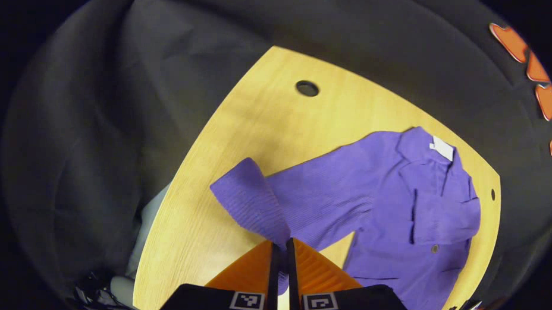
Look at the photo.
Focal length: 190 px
The surface at x=181, y=137 and the surface at x=288, y=48: which one is nearer to the camera?
surface at x=288, y=48
Distance of the surface at x=181, y=137 relative to the white neck tag seen at x=442, y=148? (in inches)
43.0
If you stretched a string from the surface at x=288, y=48 straight to the surface at x=206, y=83, how long would it be? (in inches)
13.0
Give an estimate of the distance between the surface at x=166, y=272 and the surface at x=251, y=54. (in inches)
26.6
how far is it the surface at x=175, y=85 to the surface at x=395, y=289
(in inches)
37.1
What is the depth value of the white neck tag seen at x=442, y=148? (in inches)
15.6
which one closer to camera, the surface at x=175, y=85 or the surface at x=166, y=272?
surface at x=166, y=272
Say the depth of the surface at x=395, y=289. (in inches)
9.1
